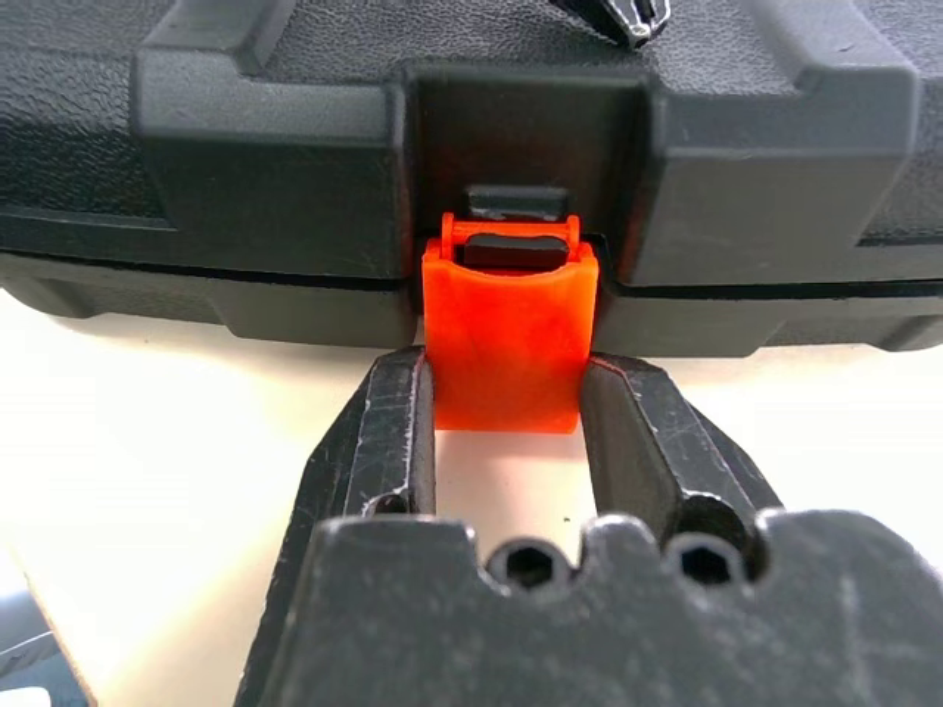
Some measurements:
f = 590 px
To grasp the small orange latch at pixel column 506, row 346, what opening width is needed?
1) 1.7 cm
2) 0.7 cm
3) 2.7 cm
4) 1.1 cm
3)
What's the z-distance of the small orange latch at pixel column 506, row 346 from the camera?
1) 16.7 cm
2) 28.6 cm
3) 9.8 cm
3)
